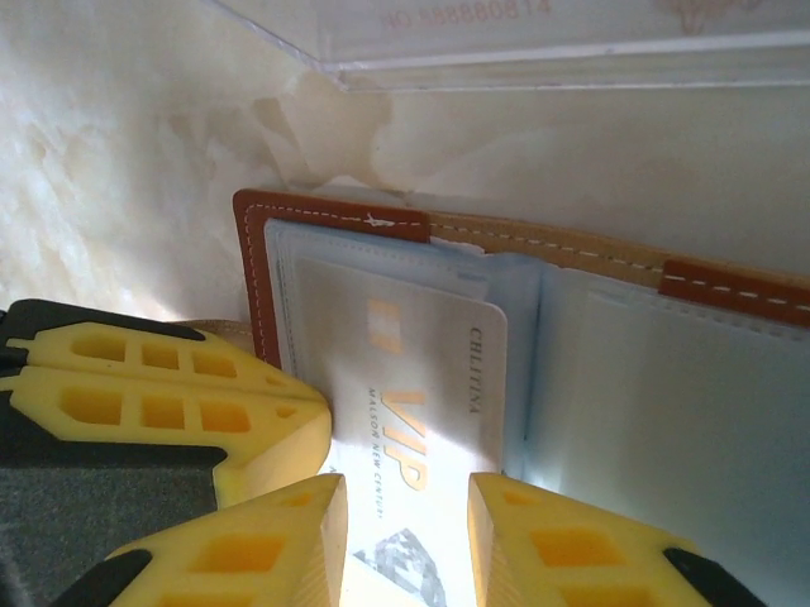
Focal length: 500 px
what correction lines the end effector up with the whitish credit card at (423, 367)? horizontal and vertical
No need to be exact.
0 centimeters right, 2 centimeters up
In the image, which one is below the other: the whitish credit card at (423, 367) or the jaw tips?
the jaw tips
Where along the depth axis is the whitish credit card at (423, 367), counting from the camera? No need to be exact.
10 centimeters
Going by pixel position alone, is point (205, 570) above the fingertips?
no
